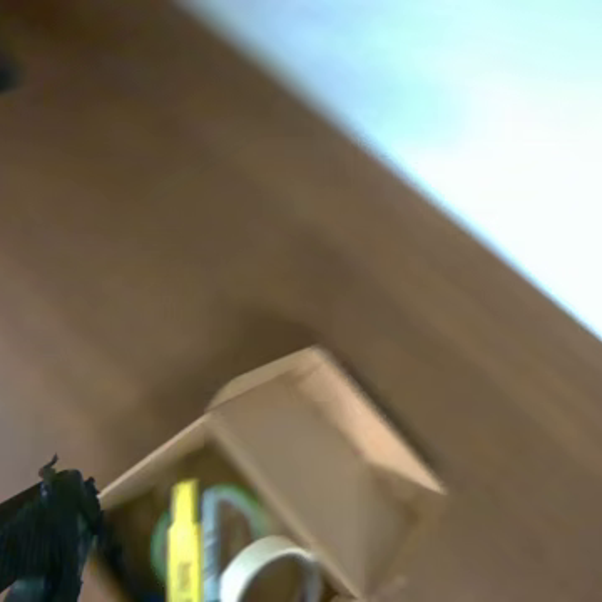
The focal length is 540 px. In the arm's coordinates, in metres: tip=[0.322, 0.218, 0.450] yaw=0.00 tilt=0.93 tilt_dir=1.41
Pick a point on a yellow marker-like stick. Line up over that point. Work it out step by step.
Yellow marker-like stick: pixel (184, 534)
Where the gripper would land: (257, 561)
Offset right in the picture ≈ -0.060 m
Offset up in the picture ≈ 0.020 m
Picture right, in the arm's axes = (cos(yaw), sin(yaw)) = (cos(0.00), sin(0.00)) = (1.000, 0.000)
Picture up, in the arm's axes = (-sin(yaw), cos(yaw)) = (0.000, 1.000)
Move = offset right * picture right + offset up * picture up = -0.060 * (1.000, 0.000) + 0.020 * (0.000, 1.000) = (-0.060, 0.020) m
Target = tip + move = (0.322, 0.218) + (-0.060, 0.020) = (0.262, 0.238) m
Length of the move = sqrt((-0.060)^2 + 0.020^2) = 0.063 m
Lined up before the move (within 0.02 m)? 0.063 >= 0.02, so no
